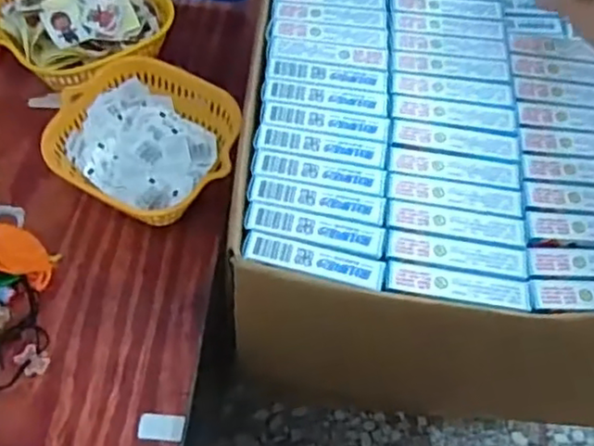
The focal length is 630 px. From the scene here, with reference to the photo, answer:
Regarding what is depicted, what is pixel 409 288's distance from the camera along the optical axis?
403 mm

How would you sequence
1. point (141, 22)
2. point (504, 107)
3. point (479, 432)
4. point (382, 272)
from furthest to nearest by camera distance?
point (479, 432) → point (141, 22) → point (504, 107) → point (382, 272)

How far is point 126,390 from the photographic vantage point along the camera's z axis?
458mm

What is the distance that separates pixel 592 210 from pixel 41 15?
0.481m

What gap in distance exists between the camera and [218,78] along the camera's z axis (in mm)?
629

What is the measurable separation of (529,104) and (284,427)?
0.765 metres

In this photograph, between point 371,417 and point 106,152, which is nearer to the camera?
point 106,152

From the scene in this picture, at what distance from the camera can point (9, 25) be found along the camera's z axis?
56.2 centimetres

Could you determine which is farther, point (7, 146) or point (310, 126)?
point (7, 146)

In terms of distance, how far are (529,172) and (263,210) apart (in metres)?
0.189

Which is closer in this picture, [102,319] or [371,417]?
[102,319]

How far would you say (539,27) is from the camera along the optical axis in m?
0.505

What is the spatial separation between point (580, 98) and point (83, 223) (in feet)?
1.336

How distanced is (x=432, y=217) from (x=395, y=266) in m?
0.043

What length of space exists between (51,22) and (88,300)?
0.255 metres

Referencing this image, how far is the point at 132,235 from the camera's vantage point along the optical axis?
0.522m

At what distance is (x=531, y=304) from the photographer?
403 millimetres

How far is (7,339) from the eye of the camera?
18.33 inches

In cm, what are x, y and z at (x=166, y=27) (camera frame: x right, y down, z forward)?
(-12.1, -18.1, 57.2)

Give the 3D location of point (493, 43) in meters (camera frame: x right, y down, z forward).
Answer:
(0.153, -0.141, 0.491)

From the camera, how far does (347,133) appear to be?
446mm

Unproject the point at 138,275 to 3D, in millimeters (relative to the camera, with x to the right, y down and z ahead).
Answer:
(-129, 43, 506)

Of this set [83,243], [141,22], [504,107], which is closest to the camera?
[504,107]
